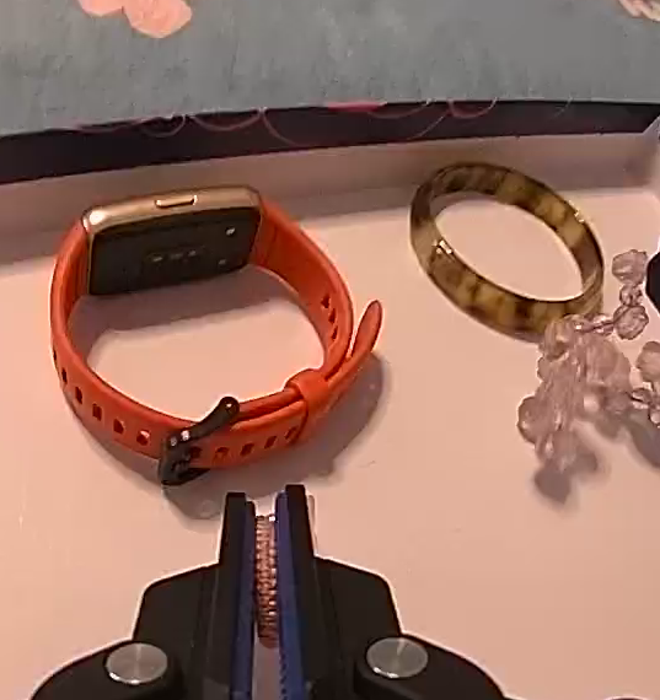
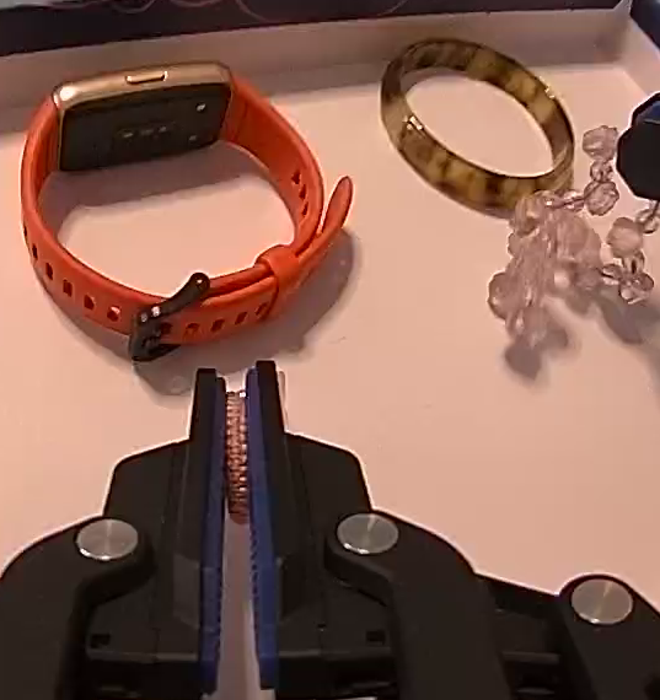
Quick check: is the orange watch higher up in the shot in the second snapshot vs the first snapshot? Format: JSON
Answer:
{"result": "yes"}
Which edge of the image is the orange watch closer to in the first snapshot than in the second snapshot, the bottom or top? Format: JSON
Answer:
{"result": "bottom"}
